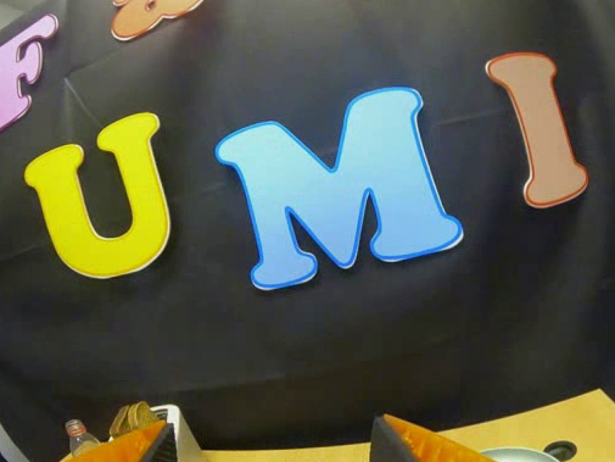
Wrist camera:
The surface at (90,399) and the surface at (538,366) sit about ninety-one centimetres from each other.
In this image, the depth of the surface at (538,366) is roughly fifty-eight centimetres.
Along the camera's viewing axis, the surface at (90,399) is sixty-nine centimetres out.
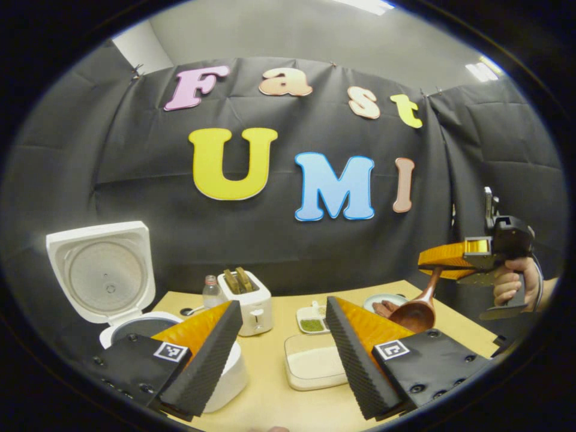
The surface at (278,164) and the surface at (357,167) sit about thirty-six centimetres from each other.
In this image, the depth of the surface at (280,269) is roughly eighty centimetres.
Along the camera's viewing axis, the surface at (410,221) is ninety centimetres out.
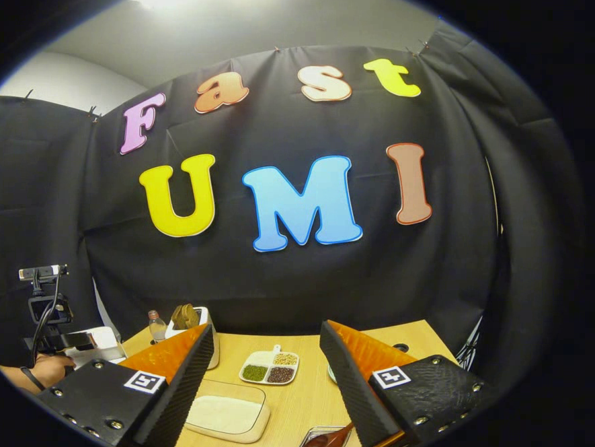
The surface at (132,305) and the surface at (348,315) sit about ninety-one centimetres from each other.
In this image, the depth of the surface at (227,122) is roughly seventy-one centimetres.
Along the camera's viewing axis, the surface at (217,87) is seventy-one centimetres out.
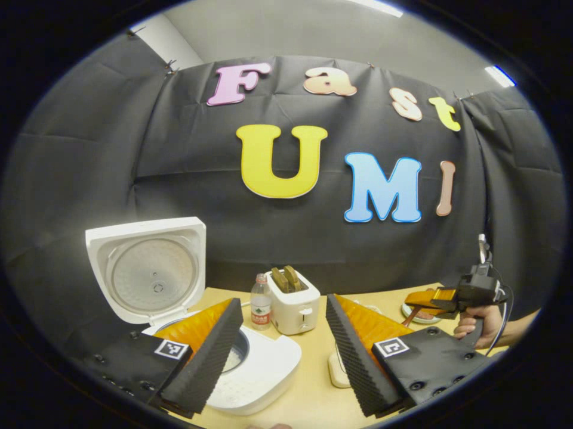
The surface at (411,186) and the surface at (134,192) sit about one hundred twenty-nine centimetres from each other.
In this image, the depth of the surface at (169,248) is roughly thirty-one centimetres.
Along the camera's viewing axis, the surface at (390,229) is seventy-six centimetres out.
